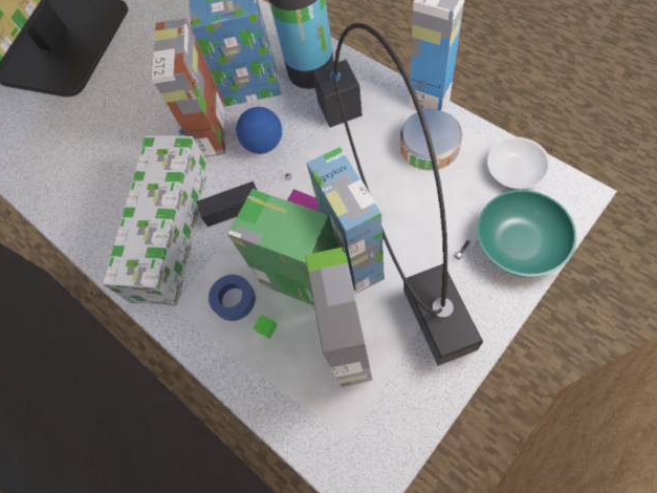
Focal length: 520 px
[request] Estimate depth: the box at (350,216). (in cm)
[reply] 50.9
[request] Tell me the distance from the camera to the block at (224,204). (in cm)
[reply] 71.2
[request] I'm trying to tell which is farther from the camera, the spot at (265,44) or the spot at (272,233).
[reply] spot at (265,44)
